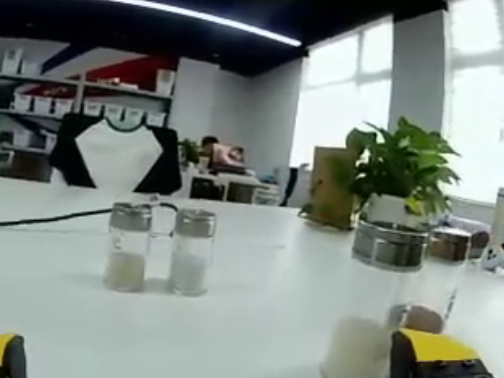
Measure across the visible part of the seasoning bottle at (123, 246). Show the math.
Physical size: about 4.1 cm
Edge pixels: (108, 245), (147, 249)
Size in the image = sqrt((147 - 108)^2 + (249 - 245)^2) = 39 px
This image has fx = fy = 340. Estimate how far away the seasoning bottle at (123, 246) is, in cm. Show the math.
Distance = focal length * physical size / size in the image = 340 * 4.1 / 39 = 35.7 cm
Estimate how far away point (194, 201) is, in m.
1.192
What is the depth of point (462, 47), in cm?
201.1
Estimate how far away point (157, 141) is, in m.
1.250
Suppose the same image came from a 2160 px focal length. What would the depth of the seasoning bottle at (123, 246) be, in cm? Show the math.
Distance = focal length * physical size / size in the image = 2160 * 4.1 / 39 = 227.1 cm
